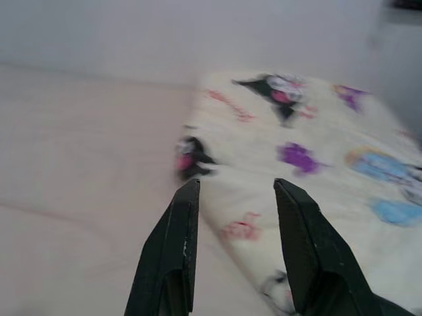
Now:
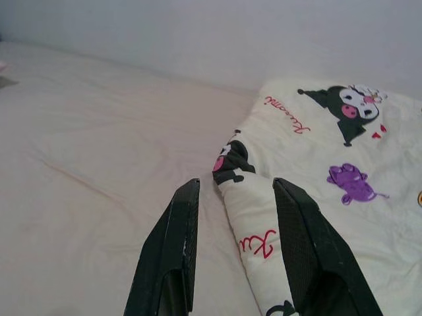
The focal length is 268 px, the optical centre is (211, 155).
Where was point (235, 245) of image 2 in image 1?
[217, 235]
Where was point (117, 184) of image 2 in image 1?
[72, 202]
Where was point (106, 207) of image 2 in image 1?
[67, 230]
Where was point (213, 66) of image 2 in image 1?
[142, 63]
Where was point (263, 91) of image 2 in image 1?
[201, 85]
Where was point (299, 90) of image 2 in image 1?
[232, 81]
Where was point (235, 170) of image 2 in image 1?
[198, 164]
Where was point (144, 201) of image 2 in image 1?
[109, 214]
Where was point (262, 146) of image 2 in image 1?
[215, 138]
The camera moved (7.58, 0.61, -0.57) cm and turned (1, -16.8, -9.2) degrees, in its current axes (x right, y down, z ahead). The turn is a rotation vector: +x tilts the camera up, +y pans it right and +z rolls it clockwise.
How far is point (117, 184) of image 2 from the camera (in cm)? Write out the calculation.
In image 1: (72, 202)
Lens distortion: small
With the camera's turn undone = (72, 202) rotated by (-1, 16.8, 9.2) degrees = (155, 187)
Parallax in x = 155 − 117 = 38 px
Pixels from centre = 155 − 211 = -56 px
Depth = (focal length × move right − pixels from centre × move ahead) / parallax = (268 × 7.58 − (-56) × (-0.57)) / 38 = (2031.44 − 31.92) / 38 = 1999.52 / 38 = 52.6 cm
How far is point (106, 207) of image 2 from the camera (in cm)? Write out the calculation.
In image 1: (67, 230)
Lens distortion: small
With the camera's turn undone = (67, 230) rotated by (-1, 16.8, 9.2) degrees = (147, 211)
Parallax in x = 147 − 106 = 41 px
Pixels from centre = 147 − 211 = -64 px
Depth = (focal length × move right − pixels from centre × move ahead) / parallax = (268 × 7.58 − (-64) × (-0.57)) / 41 = (2031.44 − 36.48) / 41 = 1994.96 / 41 = 48.7 cm
